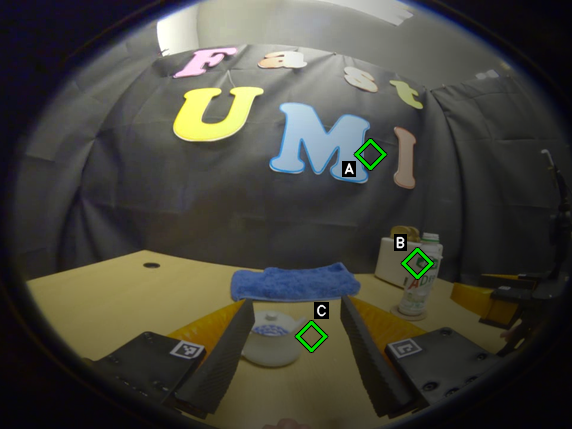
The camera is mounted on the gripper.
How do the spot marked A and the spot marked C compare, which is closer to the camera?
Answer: The spot marked C
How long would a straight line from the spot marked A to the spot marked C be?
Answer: 74.8 cm
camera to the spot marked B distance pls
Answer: 35.1 cm
